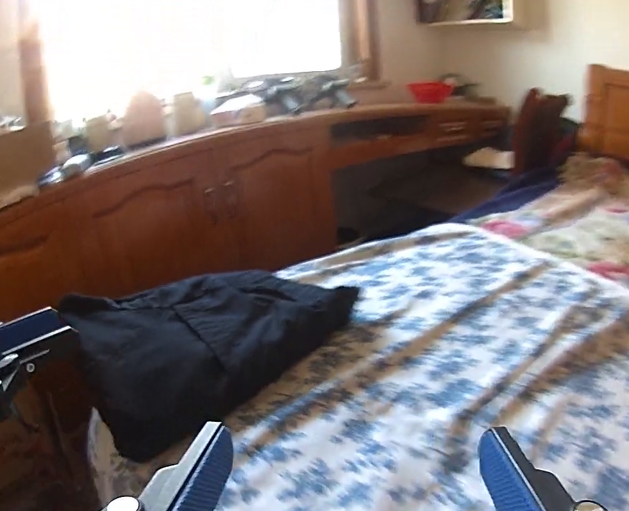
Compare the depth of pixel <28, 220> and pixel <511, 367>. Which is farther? Pixel <28, 220>, it's more distant.
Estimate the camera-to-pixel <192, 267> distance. Its depth is about 104.1 cm.
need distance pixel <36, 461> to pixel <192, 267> ~63.8 cm
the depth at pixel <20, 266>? Its depth is about 73.7 cm.
